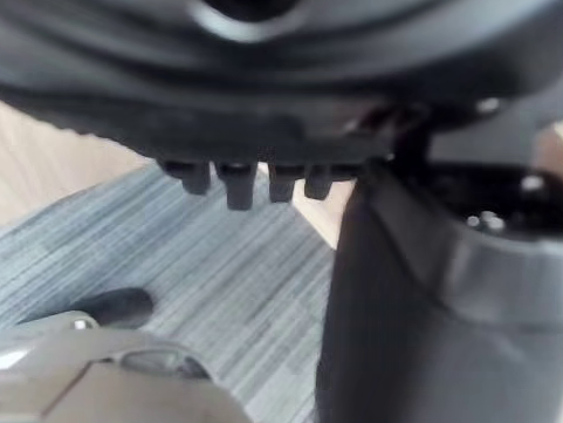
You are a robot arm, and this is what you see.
**Question:** which of the spot at [97, 333] and the spot at [191, 83] does the camera see from farther away
**Answer:** The spot at [97, 333] lies farther out.

**Question:** Compute the depth of the spot at [32, 147] in camera coordinates. A rough figure will do.
**Answer:** 354 millimetres.

**Question:** What is the distance between the spot at [242, 272] and the spot at [97, 333], measured point to point? A rough figure will do.
**Answer:** Estimated: 460 millimetres.

